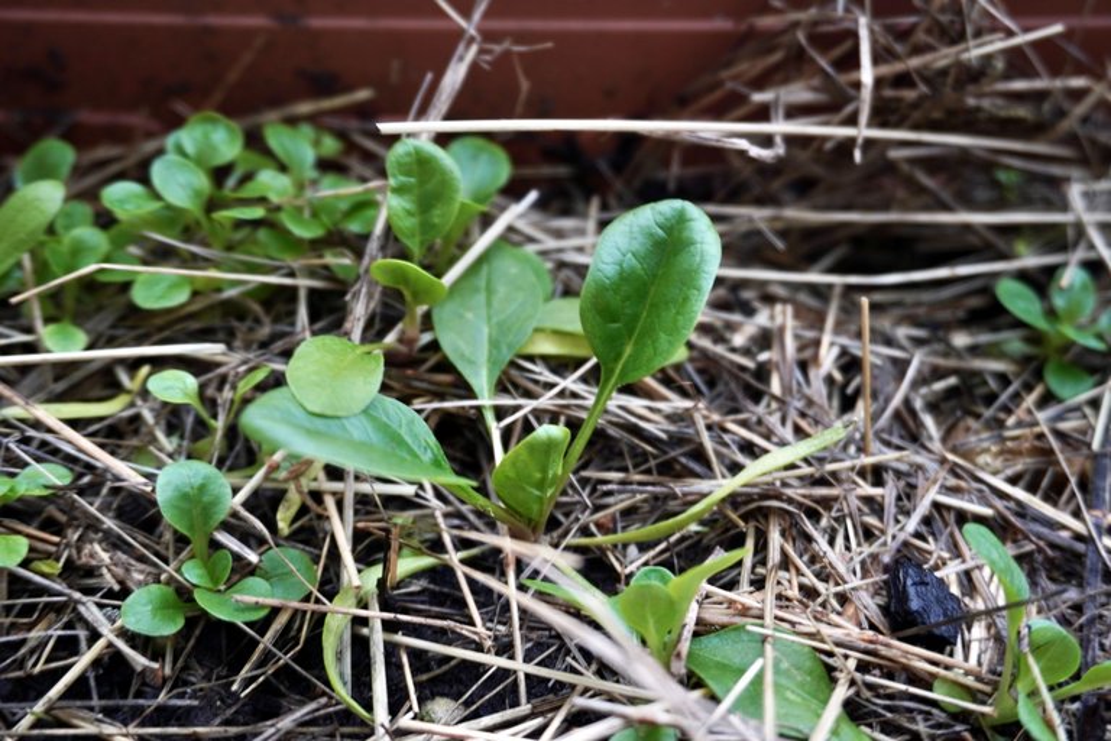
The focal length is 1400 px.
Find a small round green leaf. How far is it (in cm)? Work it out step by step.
Pixel: (648, 287)
Edge pixels: (608, 382), (684, 201)
Span in pixels = √((684 − 608)² + (382 − 201)²) = 196 px
Real span ≈ 3.8 cm
Depth = focal length × real span / span in pixels = 1400 × 3.8 / 196 = 27.1 cm
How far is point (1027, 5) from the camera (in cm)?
33.8
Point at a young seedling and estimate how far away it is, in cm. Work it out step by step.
Pixel: (647, 601)
Edge pixels: (525, 583), (745, 555)
Span in pixels = √((745 − 525)² + (583 − 555)²) = 222 px
Real span ≈ 3.8 cm
Depth = focal length × real span / span in pixels = 1400 × 3.8 / 222 = 24.0 cm
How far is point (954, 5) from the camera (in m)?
0.32
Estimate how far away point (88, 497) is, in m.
0.28
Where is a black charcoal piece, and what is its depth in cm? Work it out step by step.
Pixel: (922, 607)
Edge pixels: (893, 563), (949, 644)
Span in pixels = √((949 − 893)² + (644 − 563)²) = 98 px
Real span ≈ 1.8 cm
Depth = focal length × real span / span in pixels = 1400 × 1.8 / 98 = 25.7 cm
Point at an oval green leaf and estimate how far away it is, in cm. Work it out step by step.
Pixel: (352, 437)
Edge pixels: (242, 414), (467, 481)
Span in pixels = √((467 − 242)² + (481 − 414)²) = 235 px
Real span ≈ 4.2 cm
Depth = focal length × real span / span in pixels = 1400 × 4.2 / 235 = 25.0 cm
